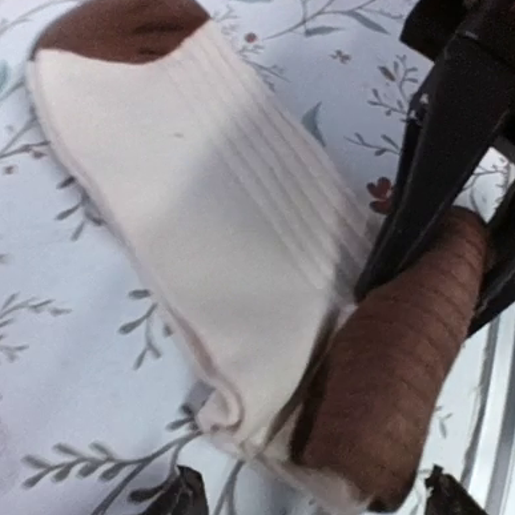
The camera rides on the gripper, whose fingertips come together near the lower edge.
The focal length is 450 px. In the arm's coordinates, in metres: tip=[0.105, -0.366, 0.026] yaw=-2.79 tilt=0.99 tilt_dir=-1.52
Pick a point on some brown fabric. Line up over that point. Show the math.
Brown fabric: pixel (362, 429)
Spot straight below the gripper: (300, 495)
Error right in the image ≈ 0.007 m
Error up in the image ≈ 0.016 m
Image right, in the arm's axes = (cos(yaw), sin(yaw)) = (cos(-2.79), sin(-2.79)) = (-0.939, -0.344)
Image up, in the arm's axes = (-sin(yaw), cos(yaw)) = (0.344, -0.939)
Move = error right * image right + error up * image up = 0.007 * (-0.939, -0.344) + 0.016 * (0.344, -0.939) = (-0.001, -0.017) m
New position = tip + move = (0.105, -0.366) + (-0.001, -0.017) = (0.104, -0.383) m
Distance to move = sqrt((-0.001)^2 + (-0.017)^2) = 0.017 m
Lined up already (within 0.02 m)? 0.017 < 0.02, so yes
